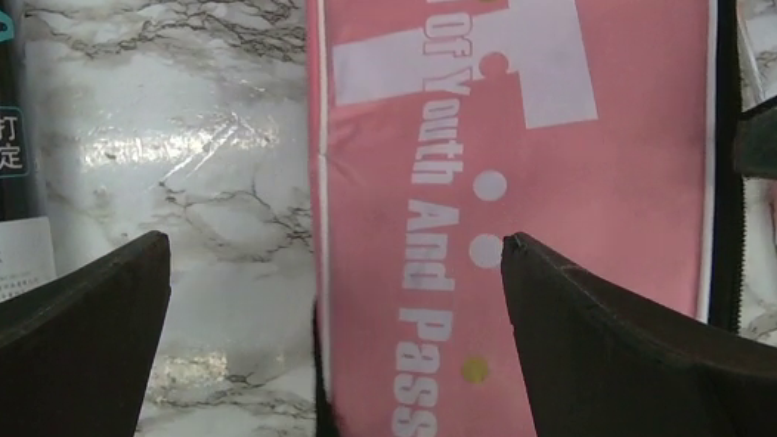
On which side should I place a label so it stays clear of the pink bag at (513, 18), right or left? left
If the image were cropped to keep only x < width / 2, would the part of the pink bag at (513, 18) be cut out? yes
